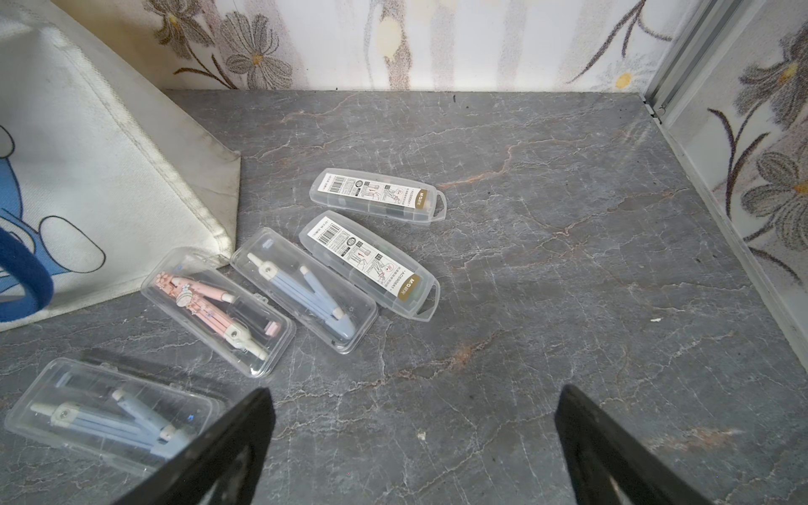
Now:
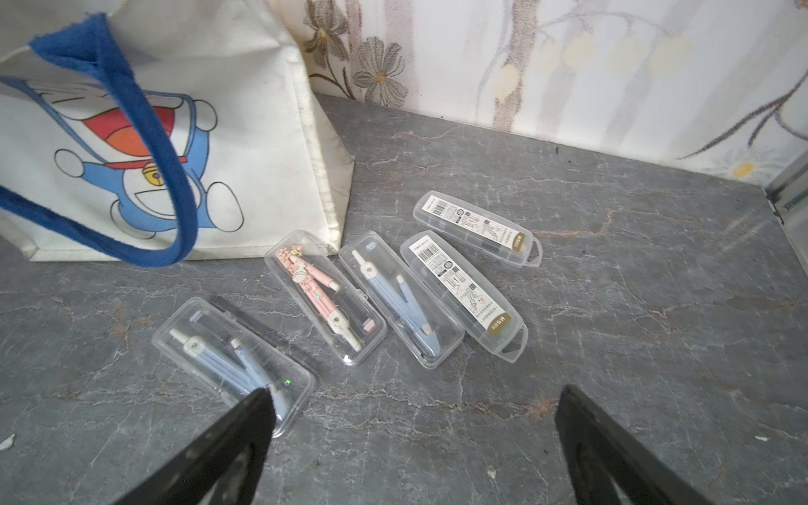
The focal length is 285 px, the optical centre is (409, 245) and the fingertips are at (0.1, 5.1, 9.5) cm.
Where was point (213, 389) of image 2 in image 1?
[94, 455]
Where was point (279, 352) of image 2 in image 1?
[174, 389]
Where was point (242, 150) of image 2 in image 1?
[61, 171]
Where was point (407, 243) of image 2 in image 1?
[306, 230]
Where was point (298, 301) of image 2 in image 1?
[188, 326]
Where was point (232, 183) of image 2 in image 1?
[67, 213]
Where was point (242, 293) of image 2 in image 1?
[123, 336]
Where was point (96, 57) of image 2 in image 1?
out of view
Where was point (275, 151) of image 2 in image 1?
[101, 163]
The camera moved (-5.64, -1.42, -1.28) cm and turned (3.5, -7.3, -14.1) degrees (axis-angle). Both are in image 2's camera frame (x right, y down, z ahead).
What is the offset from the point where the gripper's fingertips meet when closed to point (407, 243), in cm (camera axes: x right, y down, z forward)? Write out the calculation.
Same point in image 1: (306, 230)
Lens distortion: small
Without the rotation = (306, 230) rotated by (-3.5, 7.3, 14.1) degrees = (350, 228)
Shift in x = 350 - 407 = -57 px
Pixels from centre = 350 - 409 = -59 px
Depth = (focal length · move right - pixels from centre · move ahead) / shift = (285 · (-5.64) - (-59) · (-1.28)) / (-57) = (-1607.4 - 75.52) / (-57) = -1682.92 / (-57) = 29.5 cm
Right of the camera = (x - centre x) · depth / focal length = (407 - 409) · 29.5 / 285 = -0.2 cm
Down from the camera = (y - centre y) · depth / focal length = (243 - 245) · 29.5 / 285 = -0.2 cm
Offset = (right, down, depth) - fingertips = (-0.2, -0.2, 29.5) - (0.1, 5.1, 9.5) = (-0.3, -5.3, 20.0) cm
Between the fingers? no
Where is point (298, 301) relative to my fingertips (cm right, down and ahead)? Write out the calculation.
Same point in image 1: (188, 326)
Lens distortion: small
Without the rotation = (188, 326) rotated by (-3.5, 7.3, 14.1) degrees = (225, 289)
Shift in x = 225 - 298 = -73 px
Pixels from centre = 225 - 409 = -184 px
Depth = (focal length · move right - pixels from centre · move ahead) / shift = (285 · (-5.64) - (-184) · (-1.28)) / (-73) = (-1607.4 - 235.52) / (-73) = -1842.92 / (-73) = 25.2 cm
Right of the camera ≈ -9.9 cm
Down from the camera ≈ 4.6 cm
Offset = (right, down, depth) - fingertips = (-9.9, 4.6, 25.2) - (0.1, 5.1, 9.5) = (-10.0, -0.5, 15.7) cm
Between the fingers? no
